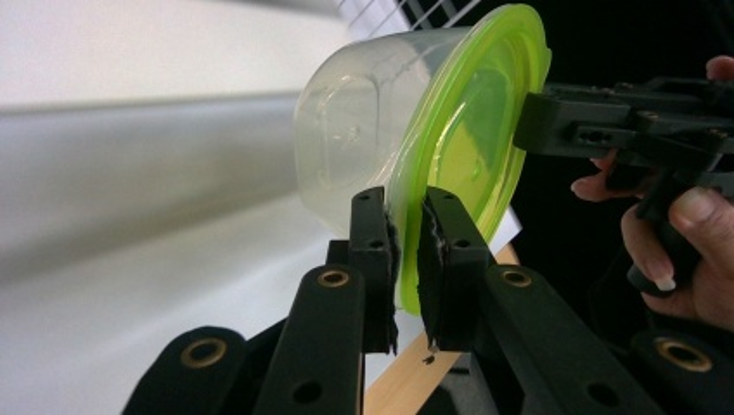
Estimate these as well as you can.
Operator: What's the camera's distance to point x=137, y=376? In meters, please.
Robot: about 0.178 m
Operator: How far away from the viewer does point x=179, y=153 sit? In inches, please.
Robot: about 9.2 in
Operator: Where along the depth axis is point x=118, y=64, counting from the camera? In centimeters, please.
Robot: about 21.5 cm
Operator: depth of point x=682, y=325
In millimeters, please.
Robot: about 219 mm
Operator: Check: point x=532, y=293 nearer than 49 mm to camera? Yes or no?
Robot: no
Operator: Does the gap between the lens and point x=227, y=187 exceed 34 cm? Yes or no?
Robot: no
